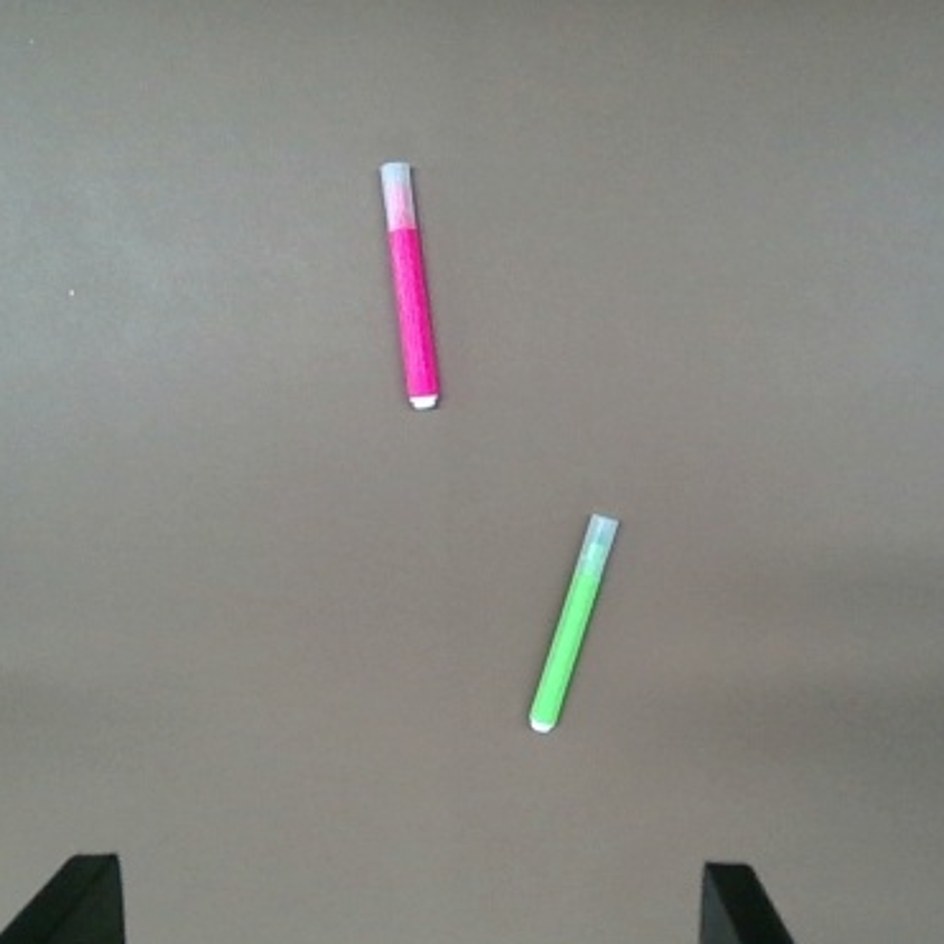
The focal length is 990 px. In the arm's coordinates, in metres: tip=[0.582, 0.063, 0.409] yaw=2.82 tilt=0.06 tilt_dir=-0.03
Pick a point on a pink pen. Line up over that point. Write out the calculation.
Pink pen: at (393, 174)
Spot straight below the gripper: (500, 537)
Error right in the picture ~ -0.054 m
Error up in the picture ~ 0.201 m
Picture right, in the arm's axes = (cos(yaw), sin(yaw)) = (cos(2.82), sin(2.82)) = (-0.949, 0.316)
Picture up, in the arm's axes = (-sin(yaw), cos(yaw)) = (-0.316, -0.949)
Move = error right * picture right + error up * picture up = -0.054 * (-0.949, 0.316) + 0.201 * (-0.316, -0.949) = (-0.012, -0.208) m
Goal = tip + move = (0.582, 0.063) + (-0.012, -0.208) = (0.570, -0.145) m
Length of the move = sqrt((-0.012)**2 + (-0.208)**2) = 0.208 m
Lined up already (within 0.02 m)? 0.208 >= 0.02, so no
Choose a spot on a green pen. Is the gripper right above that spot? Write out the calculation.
Green pen: at (601, 530)
Spot straight below the gripper: (500, 537)
Error right in the picture ~ 0.058 m
Error up in the picture ~ 0.004 m
Picture right, in the arm's axes = (cos(yaw), sin(yaw)) = (cos(2.82), sin(2.82)) = (-0.949, 0.316)
Picture up, in the arm's axes = (-sin(yaw), cos(yaw)) = (-0.316, -0.949)
Move = error right * picture right + error up * picture up = 0.058 * (-0.949, 0.316) + 0.004 * (-0.316, -0.949) = (-0.056, 0.015) m
Goal = tip + move = (0.582, 0.063) + (-0.056, 0.015) = (0.526, 0.078) m
Length of the move = sqrt((-0.056)**2 + 0.015**2) = 0.058 m
Lined up (within 0.02 m)? 0.058 >= 0.02, so no
